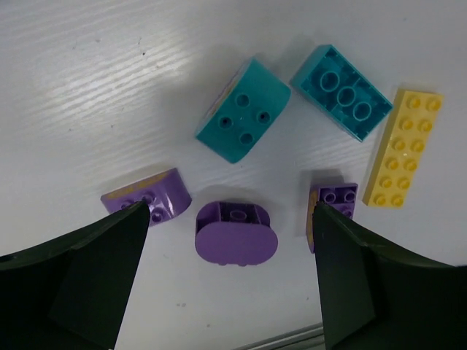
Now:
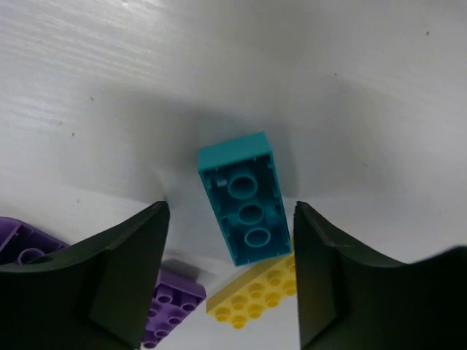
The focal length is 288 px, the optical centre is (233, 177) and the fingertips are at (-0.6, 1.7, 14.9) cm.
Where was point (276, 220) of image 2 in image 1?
[366, 91]
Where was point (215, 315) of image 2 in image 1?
[375, 202]
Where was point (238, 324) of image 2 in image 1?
[397, 201]
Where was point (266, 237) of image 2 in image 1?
[368, 107]
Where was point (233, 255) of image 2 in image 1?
[355, 134]
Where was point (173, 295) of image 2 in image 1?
[334, 192]
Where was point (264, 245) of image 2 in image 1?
[370, 114]
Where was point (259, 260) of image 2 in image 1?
[374, 128]
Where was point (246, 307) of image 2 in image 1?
[394, 182]
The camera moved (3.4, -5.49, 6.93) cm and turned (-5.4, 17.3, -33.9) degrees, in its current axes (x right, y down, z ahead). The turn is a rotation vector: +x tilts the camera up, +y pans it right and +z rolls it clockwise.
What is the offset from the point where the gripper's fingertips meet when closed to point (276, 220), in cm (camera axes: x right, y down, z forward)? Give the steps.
In image 1: (366, 91)
Lens distortion: small
Corrected for the turn = (366, 91) rotated by (5.4, -17.3, 33.9) degrees = (306, 131)
Parallax in y = 131 - 220 = -89 px
Pixels from centre = 131 - 177 = -46 px
Depth = (focal length * move down - pixels from centre * move ahead) / parallax = (288 * (-5.49) - (-46) * 6.93) / (-89) = (-1581.12 - (-318.78)) / (-89) = -1262.34 / (-89) = 14.2 cm
Right of the camera = (x - centre x) * depth / focal length = (276 - 233) * 14.2 / 288 = 2.1 cm
Down from the camera = (y - centre y) * depth / focal length = (220 - 177) * 14.2 / 288 = 2.1 cm
From the fingertips = (right, down, depth) - fingertips = (2.1, 2.1, 14.2) - (-0.6, 1.7, 14.9) = (2.7, 0.4, -0.7) cm
Between the fingers? maybe
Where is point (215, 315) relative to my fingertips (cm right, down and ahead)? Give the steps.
In image 1: (375, 202)
Lens distortion: small
Corrected for the turn = (375, 202) rotated by (5.4, -17.3, 33.9) degrees = (256, 219)
Parallax in y = 219 - 315 = -96 px
Pixels from centre = 219 - 177 = 42 px
Depth = (focal length * move down - pixels from centre * move ahead) / parallax = (288 * (-5.49) - 42 * 6.93) / (-96) = (-1581.12 - 291.06) / (-96) = -1872.18 / (-96) = 19.5 cm
Right of the camera = (x - centre x) * depth / focal length = (215 - 233) * 19.5 / 288 = -1.2 cm
Down from the camera = (y - centre y) * depth / focal length = (315 - 177) * 19.5 / 288 = 9.3 cm
From the fingertips = (right, down, depth) - fingertips = (-1.2, 9.3, 19.5) - (-0.6, 1.7, 14.9) = (-0.6, 7.6, 4.6) cm
Between the fingers? no
